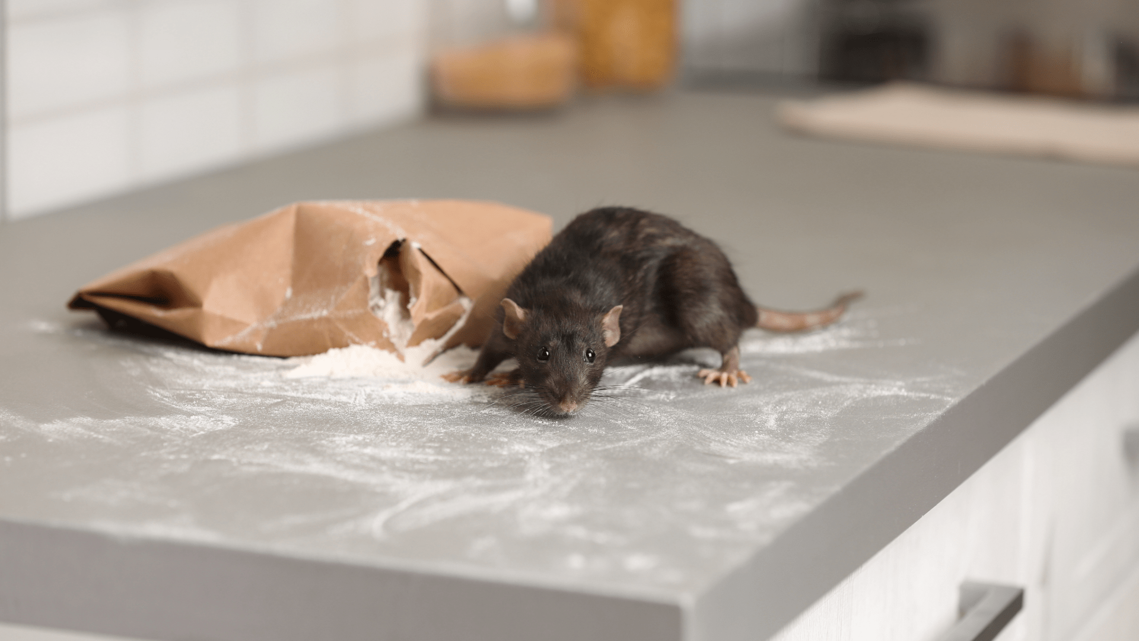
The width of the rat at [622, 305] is 6.5 cm.
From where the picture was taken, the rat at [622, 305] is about 84.9 cm away.
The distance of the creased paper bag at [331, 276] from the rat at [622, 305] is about 12.9 cm.
